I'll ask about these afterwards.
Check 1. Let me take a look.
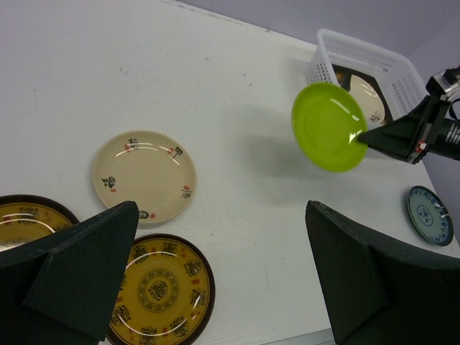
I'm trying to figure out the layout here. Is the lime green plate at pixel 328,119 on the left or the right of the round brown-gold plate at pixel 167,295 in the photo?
right

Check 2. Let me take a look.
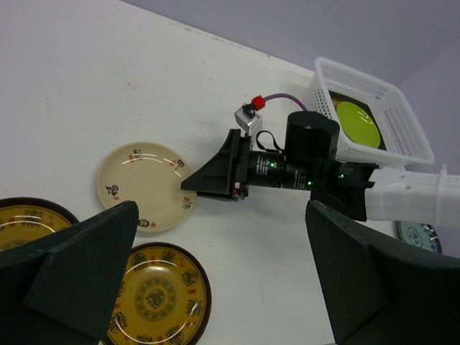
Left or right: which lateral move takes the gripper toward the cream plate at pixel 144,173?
left

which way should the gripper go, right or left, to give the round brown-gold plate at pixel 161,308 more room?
right

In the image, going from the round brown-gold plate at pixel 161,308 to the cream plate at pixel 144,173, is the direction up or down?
up

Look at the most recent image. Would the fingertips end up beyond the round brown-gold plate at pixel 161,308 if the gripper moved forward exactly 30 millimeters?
yes

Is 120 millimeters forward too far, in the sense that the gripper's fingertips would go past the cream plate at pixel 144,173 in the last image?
no

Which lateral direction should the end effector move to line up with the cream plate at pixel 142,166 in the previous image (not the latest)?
left

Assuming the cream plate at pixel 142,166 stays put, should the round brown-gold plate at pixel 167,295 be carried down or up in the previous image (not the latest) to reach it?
up

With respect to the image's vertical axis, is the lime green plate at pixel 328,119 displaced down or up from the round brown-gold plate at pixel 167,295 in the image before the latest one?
up

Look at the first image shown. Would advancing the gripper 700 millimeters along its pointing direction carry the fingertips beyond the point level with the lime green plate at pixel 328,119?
yes

